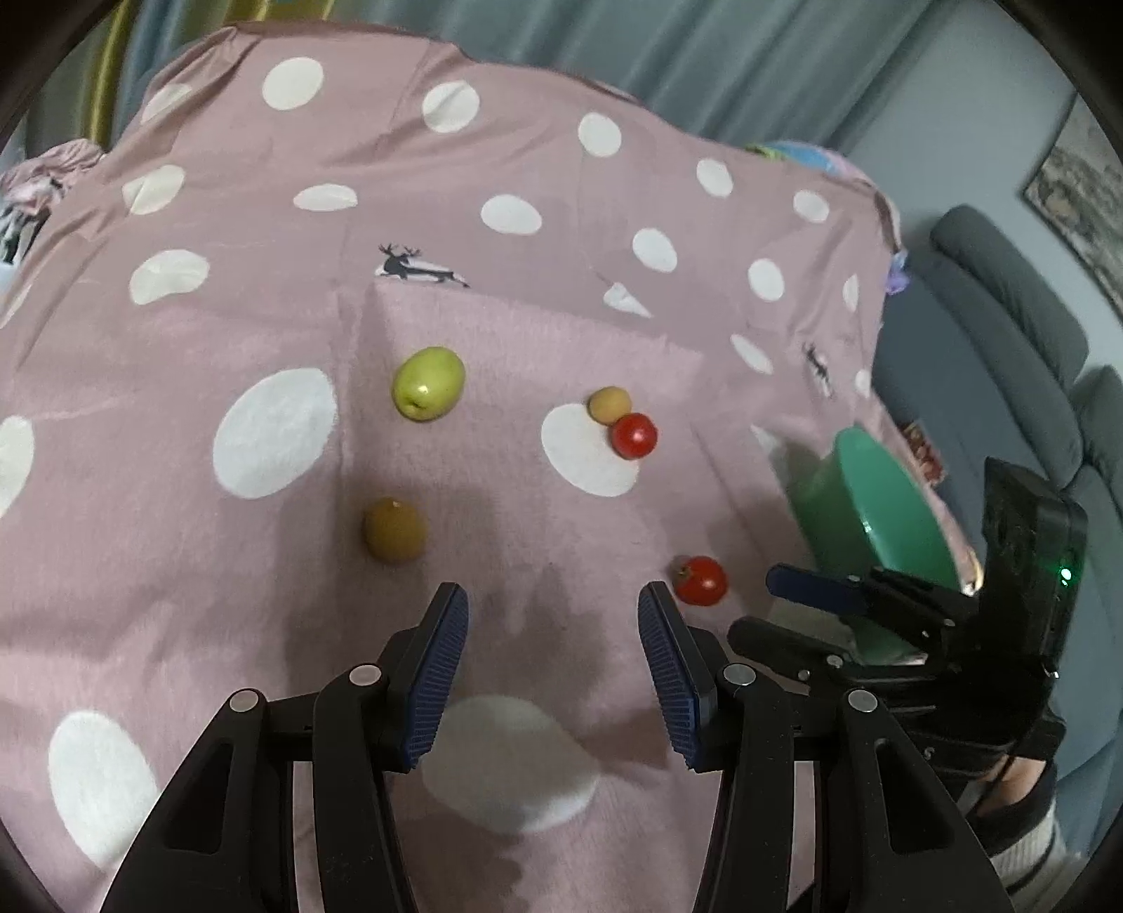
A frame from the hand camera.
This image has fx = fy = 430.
The small red tomato seen at column 633, row 435 is roughly 3 cm across.
Measured from the camera, the farther of the spotted cloth and the tan fruit seen at column 395, row 534 is the spotted cloth.
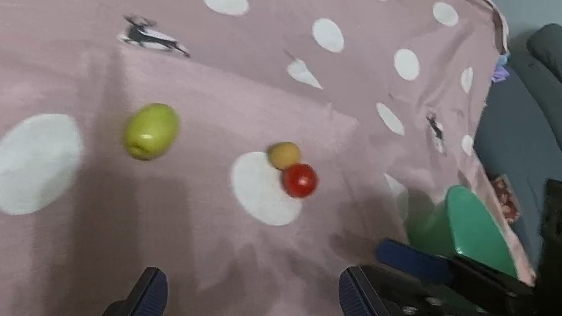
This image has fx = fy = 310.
The red fruit seen at column 299, row 179 is roughly 3 cm across.
Measured from the camera, the farther of the green fruit seen at column 151, row 131 and the green container is the green container.
